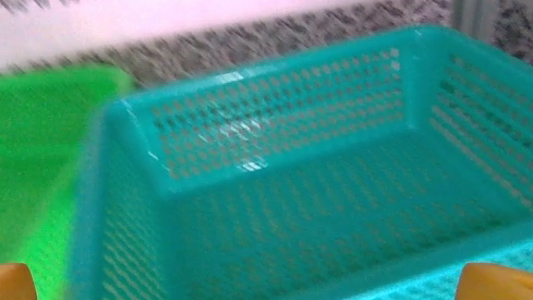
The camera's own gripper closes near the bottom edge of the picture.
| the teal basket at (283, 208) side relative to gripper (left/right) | Right. |
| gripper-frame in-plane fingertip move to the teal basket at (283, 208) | Right by 0.04 meters; down by 0.17 meters. |
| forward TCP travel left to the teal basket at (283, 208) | 0.25 meters. |
